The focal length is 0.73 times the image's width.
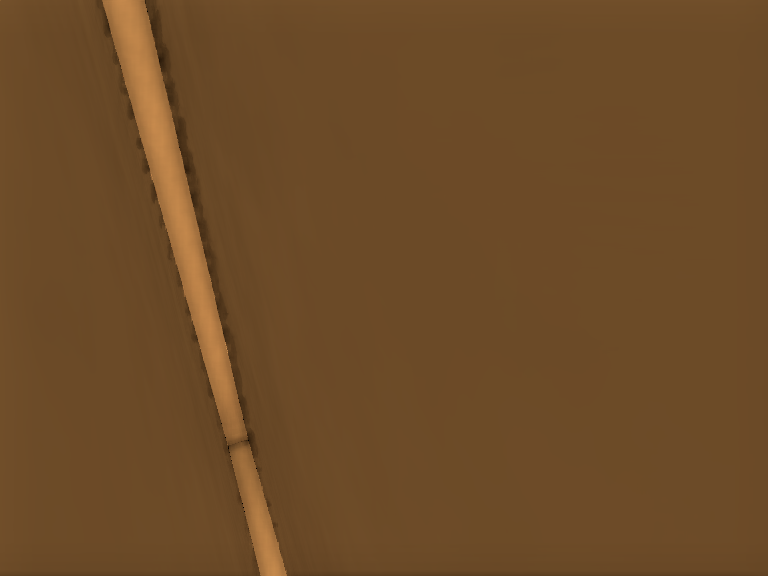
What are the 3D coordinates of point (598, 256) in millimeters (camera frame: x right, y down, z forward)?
(28, -4, 75)

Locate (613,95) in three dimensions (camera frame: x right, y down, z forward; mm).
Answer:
(27, -22, 66)

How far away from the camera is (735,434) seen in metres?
0.062

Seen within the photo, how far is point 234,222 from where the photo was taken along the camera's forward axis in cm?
53.9

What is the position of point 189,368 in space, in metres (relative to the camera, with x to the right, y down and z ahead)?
(-0.241, 0.100, 0.701)

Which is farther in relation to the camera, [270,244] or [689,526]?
[270,244]

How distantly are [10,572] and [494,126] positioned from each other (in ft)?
0.298

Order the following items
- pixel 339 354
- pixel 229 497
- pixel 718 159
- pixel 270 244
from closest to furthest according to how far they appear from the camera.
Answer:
pixel 718 159, pixel 339 354, pixel 270 244, pixel 229 497

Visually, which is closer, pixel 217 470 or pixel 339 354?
pixel 339 354

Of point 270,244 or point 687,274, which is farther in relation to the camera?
point 270,244

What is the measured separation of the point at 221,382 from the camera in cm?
195.8

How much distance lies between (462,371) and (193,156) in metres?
0.878

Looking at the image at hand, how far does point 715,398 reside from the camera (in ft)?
0.207

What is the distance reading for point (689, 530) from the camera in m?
0.072

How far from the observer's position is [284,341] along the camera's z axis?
408mm

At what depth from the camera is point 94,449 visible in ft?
0.420

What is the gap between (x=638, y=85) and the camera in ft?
0.205

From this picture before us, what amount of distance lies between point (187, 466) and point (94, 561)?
0.810ft

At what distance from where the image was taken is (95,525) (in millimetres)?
113

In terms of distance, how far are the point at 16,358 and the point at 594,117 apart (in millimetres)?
95

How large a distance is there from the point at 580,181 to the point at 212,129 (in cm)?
49.4

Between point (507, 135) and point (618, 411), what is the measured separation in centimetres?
4.4

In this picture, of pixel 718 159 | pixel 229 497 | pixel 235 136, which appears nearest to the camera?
pixel 718 159
